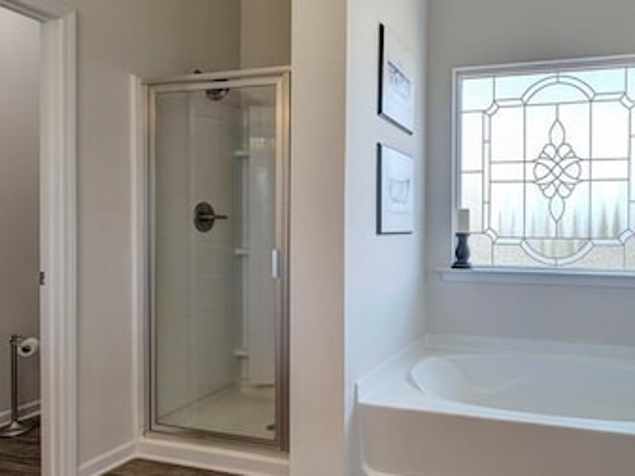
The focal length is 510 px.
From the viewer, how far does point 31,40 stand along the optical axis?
3254mm

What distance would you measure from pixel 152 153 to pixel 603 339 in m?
2.45

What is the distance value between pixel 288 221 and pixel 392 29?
100cm

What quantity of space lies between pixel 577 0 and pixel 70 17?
237cm

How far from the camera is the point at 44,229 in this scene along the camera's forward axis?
233 cm

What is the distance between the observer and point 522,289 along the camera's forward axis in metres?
2.59

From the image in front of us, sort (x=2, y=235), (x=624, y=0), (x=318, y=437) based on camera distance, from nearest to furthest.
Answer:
(x=318, y=437)
(x=624, y=0)
(x=2, y=235)

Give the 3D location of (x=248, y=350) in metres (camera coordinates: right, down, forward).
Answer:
(-0.34, 0.60, 2.85)

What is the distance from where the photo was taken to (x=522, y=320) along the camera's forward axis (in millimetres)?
2591

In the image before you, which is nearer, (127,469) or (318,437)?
(318,437)

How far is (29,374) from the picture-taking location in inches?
130

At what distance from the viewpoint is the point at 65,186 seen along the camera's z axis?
91.7 inches

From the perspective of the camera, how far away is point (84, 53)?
7.96 feet

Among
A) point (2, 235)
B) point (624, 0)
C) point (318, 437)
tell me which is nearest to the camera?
point (318, 437)

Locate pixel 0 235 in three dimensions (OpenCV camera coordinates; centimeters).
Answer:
(-169, -2, 319)

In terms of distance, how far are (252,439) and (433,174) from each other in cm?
163

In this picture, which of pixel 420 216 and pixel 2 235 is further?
pixel 2 235

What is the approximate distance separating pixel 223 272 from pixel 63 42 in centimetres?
129

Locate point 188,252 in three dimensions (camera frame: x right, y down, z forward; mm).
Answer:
(-658, 75, 2920)

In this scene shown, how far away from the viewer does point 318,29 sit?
1901mm

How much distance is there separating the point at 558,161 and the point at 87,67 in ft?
7.47

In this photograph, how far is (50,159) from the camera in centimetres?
231
